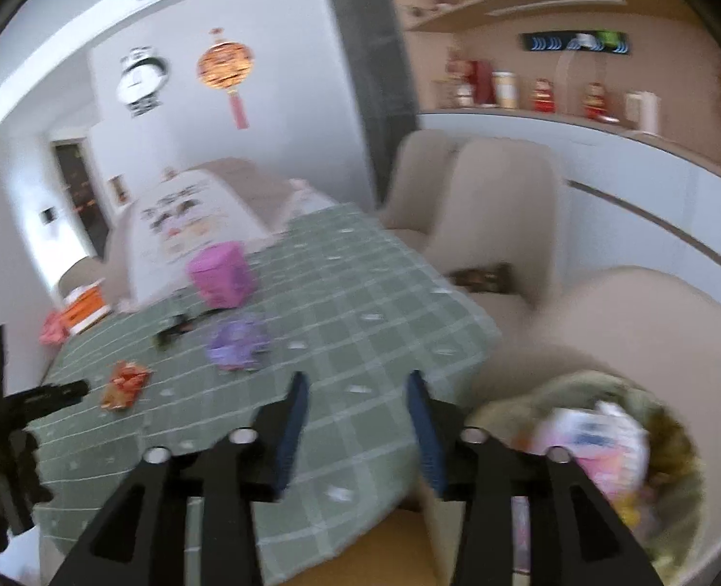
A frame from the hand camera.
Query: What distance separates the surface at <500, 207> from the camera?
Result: It's 0.779 m away.
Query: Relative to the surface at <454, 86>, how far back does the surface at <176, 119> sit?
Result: About 0.399 m.
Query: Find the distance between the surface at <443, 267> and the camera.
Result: 0.982 m from the camera.
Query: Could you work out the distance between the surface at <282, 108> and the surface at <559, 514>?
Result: Roughly 2.300 m in a straight line.
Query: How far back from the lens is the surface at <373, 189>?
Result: The surface at <373, 189> sits about 2.312 m away.
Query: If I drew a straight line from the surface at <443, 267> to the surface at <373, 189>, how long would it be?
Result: roughly 1.537 m
